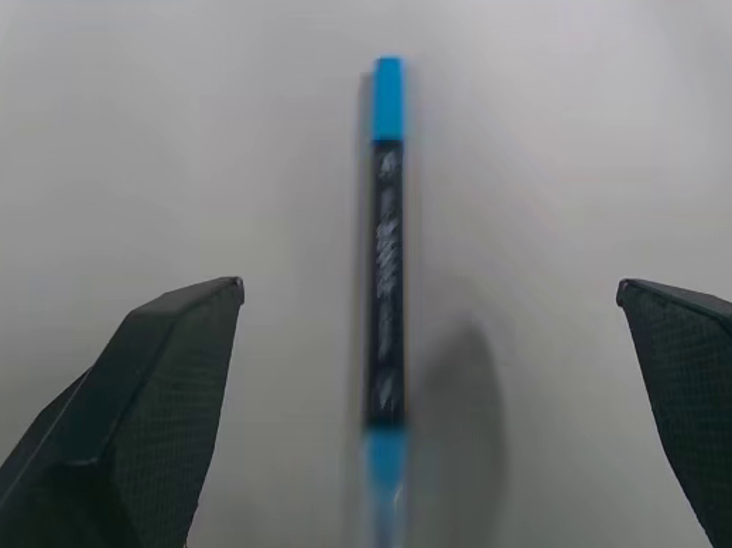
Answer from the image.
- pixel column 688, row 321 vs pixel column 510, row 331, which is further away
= pixel column 510, row 331
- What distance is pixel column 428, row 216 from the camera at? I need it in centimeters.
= 15.2
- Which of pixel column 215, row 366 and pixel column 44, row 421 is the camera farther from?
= pixel column 215, row 366
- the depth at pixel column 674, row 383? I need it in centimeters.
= 8.2
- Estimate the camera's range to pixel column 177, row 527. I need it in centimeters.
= 7.3
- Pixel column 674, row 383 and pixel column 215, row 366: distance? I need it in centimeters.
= 7.0
